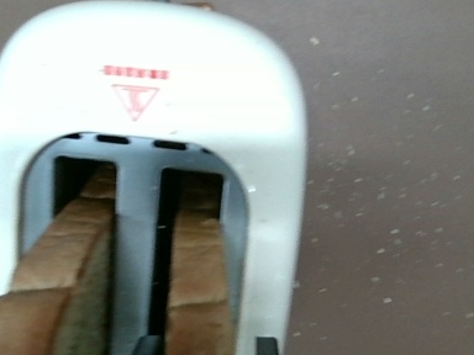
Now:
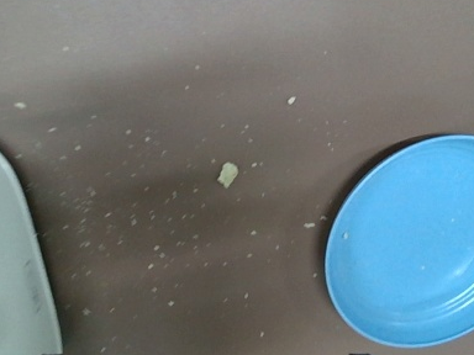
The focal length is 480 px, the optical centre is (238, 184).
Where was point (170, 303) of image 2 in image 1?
[387, 300]
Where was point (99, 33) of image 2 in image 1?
out of view
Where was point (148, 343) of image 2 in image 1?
[347, 340]
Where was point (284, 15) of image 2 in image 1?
out of view
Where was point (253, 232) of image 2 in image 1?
out of view
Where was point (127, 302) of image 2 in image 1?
[342, 285]
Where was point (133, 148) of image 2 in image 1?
[409, 114]
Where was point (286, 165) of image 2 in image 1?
out of view
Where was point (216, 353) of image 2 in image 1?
out of view
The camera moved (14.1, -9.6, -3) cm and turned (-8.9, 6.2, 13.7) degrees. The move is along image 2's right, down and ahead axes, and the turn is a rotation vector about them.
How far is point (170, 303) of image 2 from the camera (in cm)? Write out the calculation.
Match in image 1: (387, 300)
Lens distortion: small
Without the rotation = (387, 300) rotated by (8.9, -6.2, -13.7) degrees = (343, 191)
Parallax in x = 343 - 170 = 173 px
Pixels from centre = 343 - 238 = 105 px
Depth = (focal length × move right - pixels from centre × move ahead) / parallax = (480 × 14.1 - 105 × (-3)) / 173 = (6768 - (-315)) / 173 = 7083 / 173 = 40.9 cm
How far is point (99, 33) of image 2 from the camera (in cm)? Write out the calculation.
Match in image 1: out of view, so can't triangulate
Depth ≈ 33.1 cm
